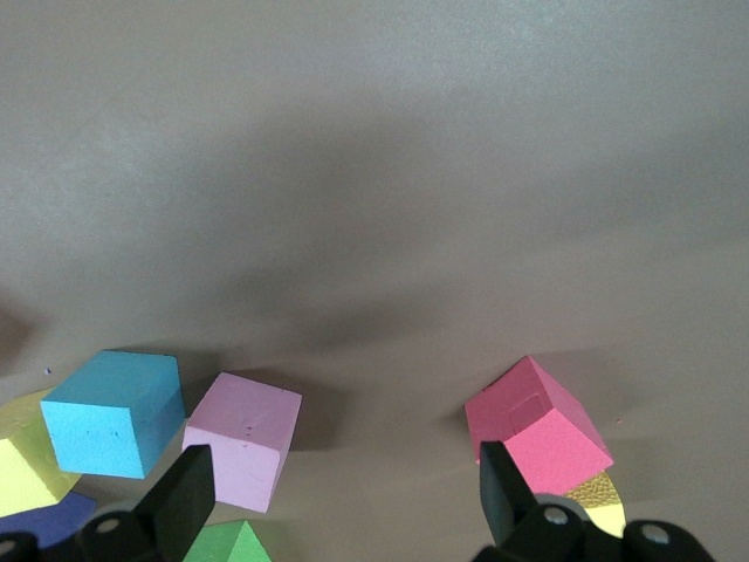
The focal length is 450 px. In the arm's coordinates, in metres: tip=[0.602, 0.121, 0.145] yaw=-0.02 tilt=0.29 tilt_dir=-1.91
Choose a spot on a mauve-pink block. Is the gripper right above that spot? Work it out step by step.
Mauve-pink block: at (244, 440)
Going straight down, the gripper lands at: (379, 287)
Gap right in the picture ≈ -0.082 m
Gap up in the picture ≈ -0.083 m
Picture right, in the arm's axes = (cos(yaw), sin(yaw)) = (cos(-0.02), sin(-0.02)) = (1.000, -0.020)
Picture up, in the arm's axes = (-sin(yaw), cos(yaw)) = (0.020, 1.000)
Move = gap right * picture right + gap up * picture up = -0.082 * (1.000, -0.020) + (-0.083) * (0.020, 1.000) = (-0.084, -0.081) m
Goal = tip + move = (0.602, 0.121) + (-0.084, -0.081) = (0.518, 0.040) m
Length of the move = sqrt((-0.084)^2 + (-0.081)^2) = 0.117 m
Lined up (within 0.02 m)? 0.117 >= 0.02, so no
